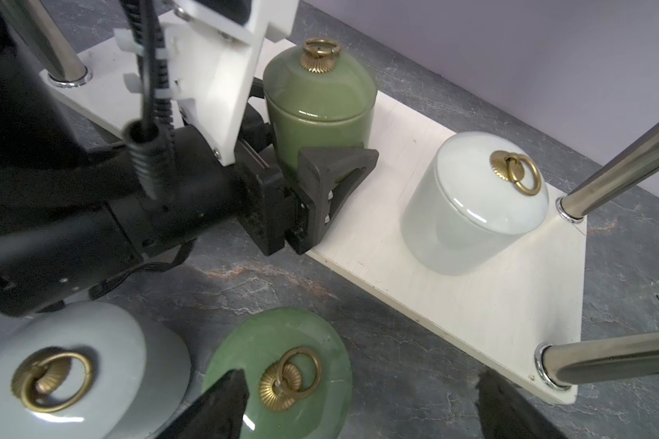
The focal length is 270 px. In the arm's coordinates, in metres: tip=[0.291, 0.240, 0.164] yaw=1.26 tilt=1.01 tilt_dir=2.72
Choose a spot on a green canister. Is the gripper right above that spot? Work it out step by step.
Green canister: at (319, 104)
Where the gripper would land: (340, 394)
Gap right in the picture ≈ -0.026 m
Gap up in the picture ≈ 0.132 m
Picture right, in the arm's axes = (cos(yaw), sin(yaw)) = (cos(1.26), sin(1.26)) = (0.306, 0.952)
Picture up, in the arm's axes = (-sin(yaw), cos(yaw)) = (-0.952, 0.306)
Move = gap right · picture right + gap up · picture up = -0.026 · (0.306, 0.952) + 0.132 · (-0.952, 0.306) = (-0.134, 0.016) m
New position = tip + move = (0.291, 0.240) + (-0.134, 0.016) = (0.157, 0.256) m
Distance to move = √((-0.134)² + 0.016²) = 0.135 m
Lined up (within 0.02 m)? 0.135 ≥ 0.02, so no
